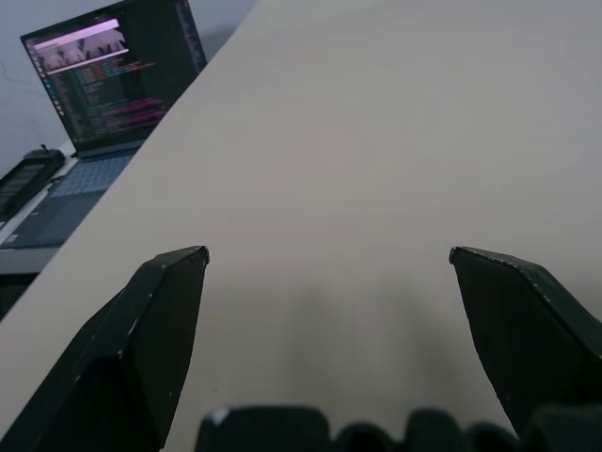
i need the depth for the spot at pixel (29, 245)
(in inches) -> ~23.3 inches
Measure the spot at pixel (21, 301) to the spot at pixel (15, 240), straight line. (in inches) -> ~21.2 inches
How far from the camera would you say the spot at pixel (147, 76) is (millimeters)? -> ~761 millimeters
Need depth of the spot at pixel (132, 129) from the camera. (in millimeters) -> ~809 millimeters
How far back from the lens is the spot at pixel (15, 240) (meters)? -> ~0.617 meters
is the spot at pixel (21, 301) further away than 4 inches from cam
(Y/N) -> Y
